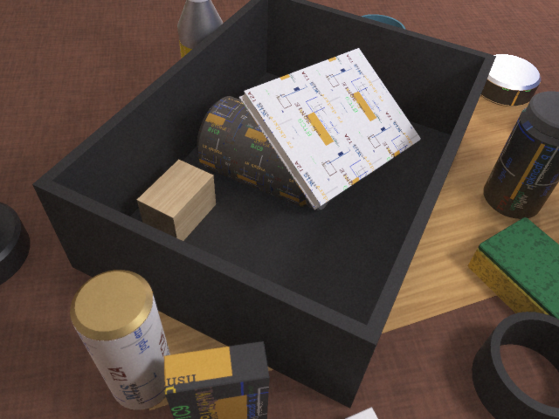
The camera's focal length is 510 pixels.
In terms of distance from the camera, does the sponge at pixel (539, 275) exceed the spot at (308, 216)? Reply YES or NO.
NO.
In this image, is the can at pixel (511, 81) over 2000 millimetres away from the camera? Reply YES or NO.
NO.
Estimate the distance between the camera and the box at pixel (218, 383). Use millimeters. Just the number.
346
How much distance lies between the can at pixel (511, 81) and the sponge at pixel (539, 275), point to point in millimeters? Just the number.
328
